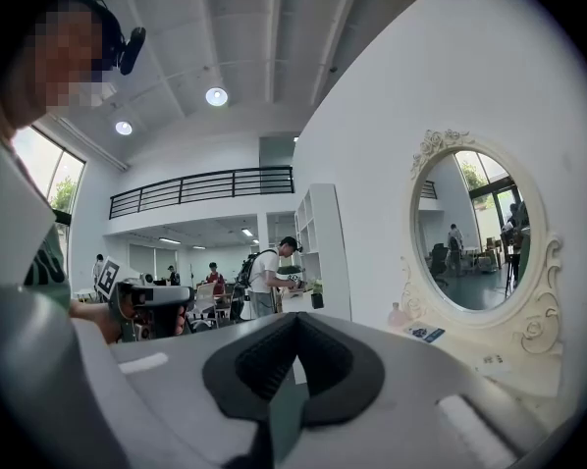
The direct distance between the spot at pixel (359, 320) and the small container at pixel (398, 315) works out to 2 feet.
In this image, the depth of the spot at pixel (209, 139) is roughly 12 feet.
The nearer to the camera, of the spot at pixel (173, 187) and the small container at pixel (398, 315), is the small container at pixel (398, 315).
